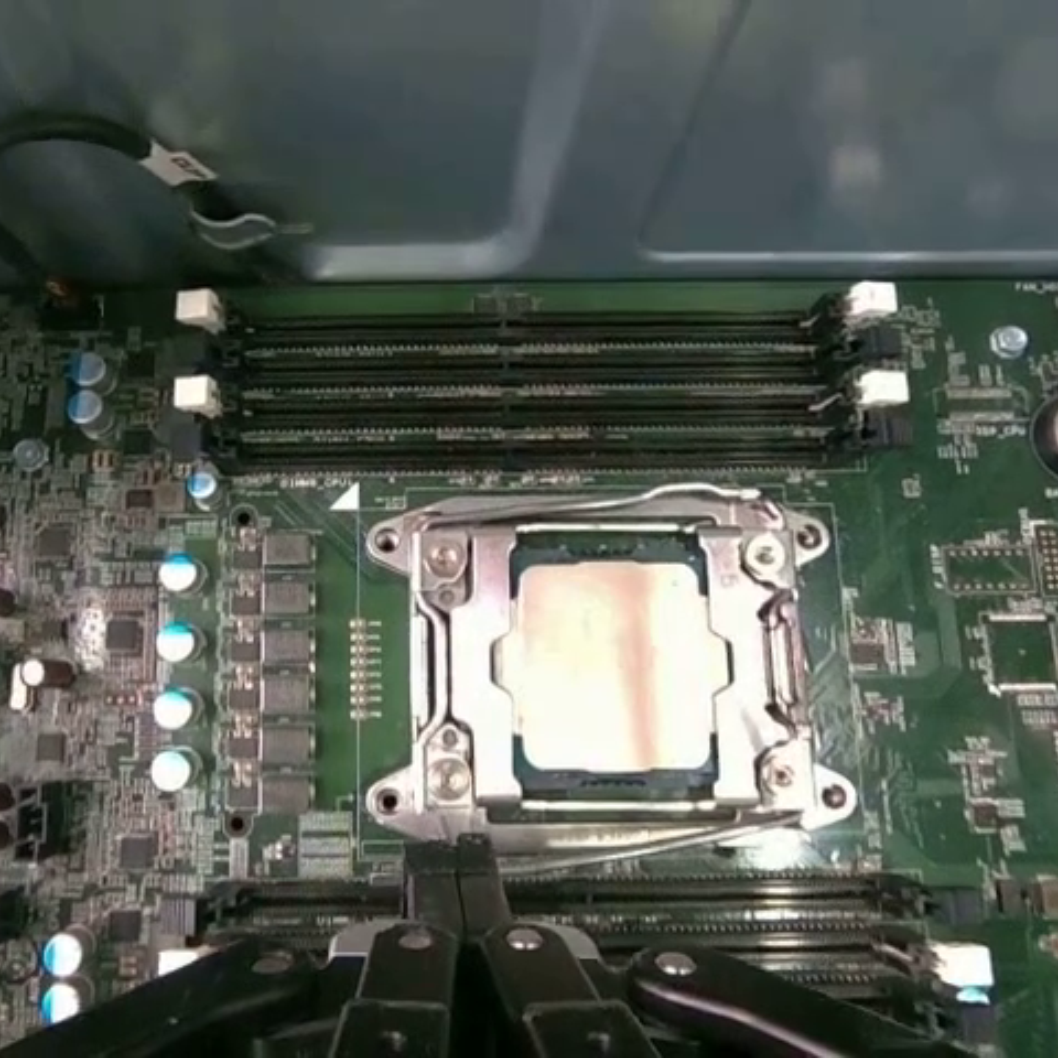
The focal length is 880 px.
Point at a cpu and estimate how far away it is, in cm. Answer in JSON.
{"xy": [616, 673], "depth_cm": 18.1}
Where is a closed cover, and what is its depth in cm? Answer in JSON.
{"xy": [448, 664], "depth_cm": 18.5}
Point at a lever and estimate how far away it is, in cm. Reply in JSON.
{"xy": [682, 840], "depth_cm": 18.0}
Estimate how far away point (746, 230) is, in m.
0.191
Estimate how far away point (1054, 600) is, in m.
0.192
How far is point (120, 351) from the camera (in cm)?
20.5
